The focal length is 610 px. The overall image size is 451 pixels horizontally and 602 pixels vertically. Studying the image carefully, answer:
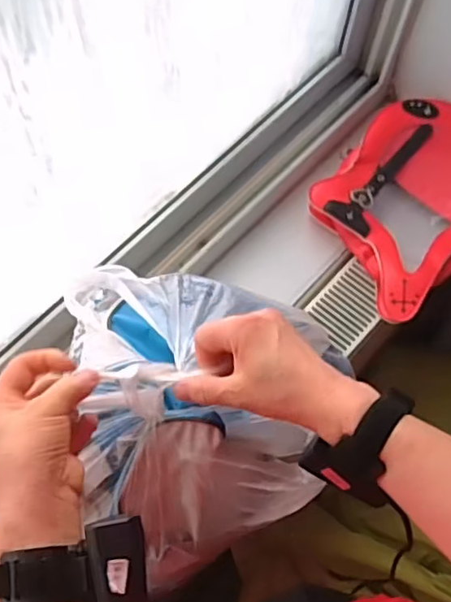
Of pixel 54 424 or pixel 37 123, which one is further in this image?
pixel 37 123

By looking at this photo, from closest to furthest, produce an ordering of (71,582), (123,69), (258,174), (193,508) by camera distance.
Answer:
(71,582), (193,508), (123,69), (258,174)

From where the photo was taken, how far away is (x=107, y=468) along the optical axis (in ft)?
1.63

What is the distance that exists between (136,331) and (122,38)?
10.66 inches

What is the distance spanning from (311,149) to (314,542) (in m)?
0.68

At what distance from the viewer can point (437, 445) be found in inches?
15.06

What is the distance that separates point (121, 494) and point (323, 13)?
0.72 metres

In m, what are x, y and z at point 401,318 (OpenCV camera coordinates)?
(0.242, 0.031, 0.851)

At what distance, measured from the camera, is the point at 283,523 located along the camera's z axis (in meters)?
1.11

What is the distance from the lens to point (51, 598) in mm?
348

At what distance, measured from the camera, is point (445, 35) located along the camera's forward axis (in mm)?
937

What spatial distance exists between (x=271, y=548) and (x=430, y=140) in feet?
2.58

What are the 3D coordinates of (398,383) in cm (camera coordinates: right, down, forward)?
(32.0, 16.0, 112.5)

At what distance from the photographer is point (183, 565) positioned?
0.53 m

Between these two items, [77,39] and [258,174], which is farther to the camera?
[258,174]

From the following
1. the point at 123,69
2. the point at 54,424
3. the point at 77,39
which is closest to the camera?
the point at 54,424

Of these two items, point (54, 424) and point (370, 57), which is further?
point (370, 57)

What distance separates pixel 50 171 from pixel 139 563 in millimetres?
412

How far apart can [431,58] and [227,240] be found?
0.40 m

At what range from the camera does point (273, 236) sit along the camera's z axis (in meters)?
0.96

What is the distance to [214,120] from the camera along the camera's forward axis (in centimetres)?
84.7

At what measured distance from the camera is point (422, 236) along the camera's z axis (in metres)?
0.93

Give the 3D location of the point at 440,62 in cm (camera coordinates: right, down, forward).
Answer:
(31.5, -33.8, 96.4)
